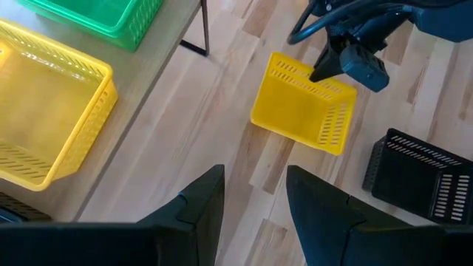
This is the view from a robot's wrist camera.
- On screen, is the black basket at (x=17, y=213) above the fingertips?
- No.
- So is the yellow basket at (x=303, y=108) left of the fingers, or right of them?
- Right.
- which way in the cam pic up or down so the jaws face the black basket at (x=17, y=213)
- Down.
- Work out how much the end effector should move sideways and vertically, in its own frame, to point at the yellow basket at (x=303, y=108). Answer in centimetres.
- Right: 10.3 centimeters; down: 4.3 centimeters.
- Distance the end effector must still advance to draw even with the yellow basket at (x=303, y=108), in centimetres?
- ~31.4 centimeters.
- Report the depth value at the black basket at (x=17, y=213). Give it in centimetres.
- ~18.5 centimeters.
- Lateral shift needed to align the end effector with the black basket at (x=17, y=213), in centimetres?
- Left: 18.3 centimeters.
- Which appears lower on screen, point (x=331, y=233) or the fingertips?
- Point (x=331, y=233).
